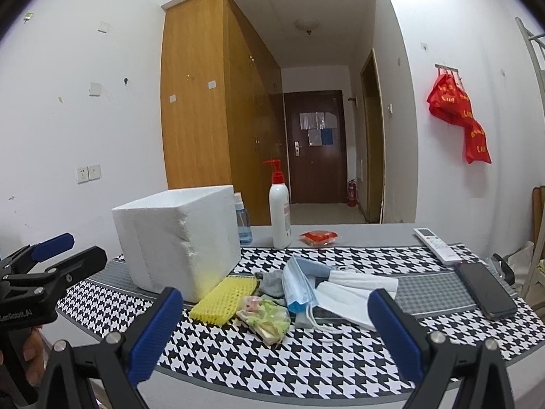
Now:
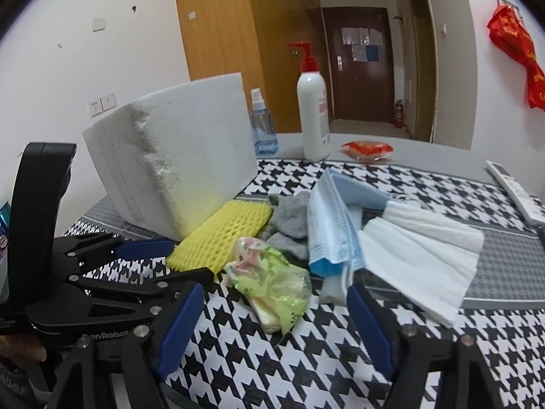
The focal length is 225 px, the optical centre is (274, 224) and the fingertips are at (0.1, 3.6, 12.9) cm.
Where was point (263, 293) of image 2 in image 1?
[265, 320]
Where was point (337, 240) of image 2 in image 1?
[301, 292]
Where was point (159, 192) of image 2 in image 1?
[187, 267]
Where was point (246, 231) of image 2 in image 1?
[244, 294]
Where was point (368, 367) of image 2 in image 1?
[329, 354]
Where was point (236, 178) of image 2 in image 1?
[229, 261]
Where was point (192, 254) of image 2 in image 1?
[211, 307]
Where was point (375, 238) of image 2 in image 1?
[323, 292]
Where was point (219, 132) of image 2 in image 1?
[221, 230]
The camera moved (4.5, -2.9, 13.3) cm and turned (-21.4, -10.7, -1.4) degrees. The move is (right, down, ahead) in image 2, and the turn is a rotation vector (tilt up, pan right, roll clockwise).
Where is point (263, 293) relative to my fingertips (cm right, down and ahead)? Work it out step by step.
Same point in image 1: (265, 320)
Lens distortion: too large to triangulate
Depth by eye ≈ 14.1 cm
Right of the camera = (x - centre x) · depth / focal length = (263 - 274) · 14.1 / 225 = -0.7 cm
Down from the camera = (y - centre y) · depth / focal length = (293 - 224) · 14.1 / 225 = 4.3 cm
Offset = (right, down, depth) - fingertips = (-0.7, 4.3, 14.1) - (0.1, 3.6, 12.9) = (-0.8, 0.7, 1.2) cm
Between the fingers? maybe
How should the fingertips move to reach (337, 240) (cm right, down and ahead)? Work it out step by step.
Same point in image 1: (301, 292)
Lens distortion: too large to triangulate
Depth by eye ≈ 16.0 cm
Right of the camera = (x - centre x) · depth / focal length = (337 - 274) · 16.0 / 225 = 4.5 cm
Down from the camera = (y - centre y) · depth / focal length = (240 - 224) · 16.0 / 225 = 1.1 cm
Offset = (right, down, depth) - fingertips = (4.5, 1.1, 16.0) - (0.1, 3.6, 12.9) = (4.4, -2.5, 3.1) cm
Between the fingers? no
